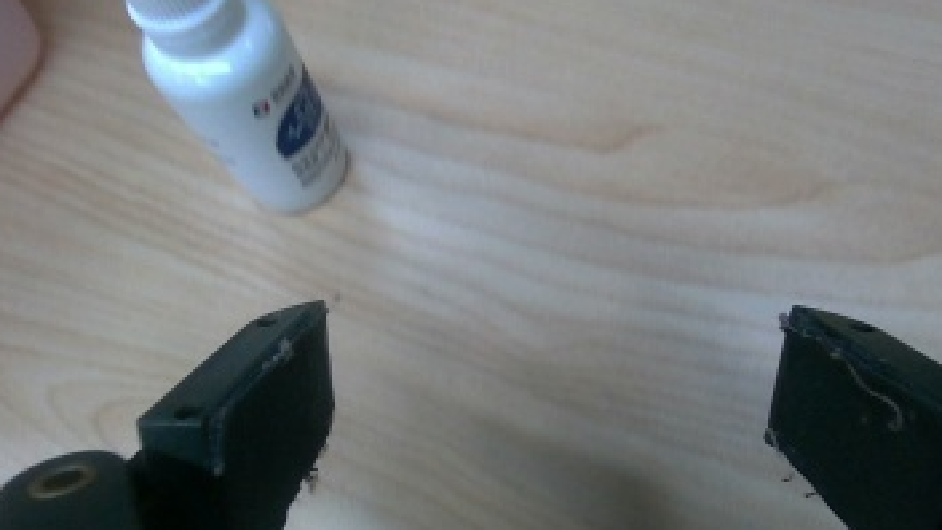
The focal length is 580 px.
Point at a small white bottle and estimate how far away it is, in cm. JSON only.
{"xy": [226, 68], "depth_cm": 11.8}
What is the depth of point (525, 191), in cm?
16.3
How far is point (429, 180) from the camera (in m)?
0.166
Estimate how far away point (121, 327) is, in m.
0.156
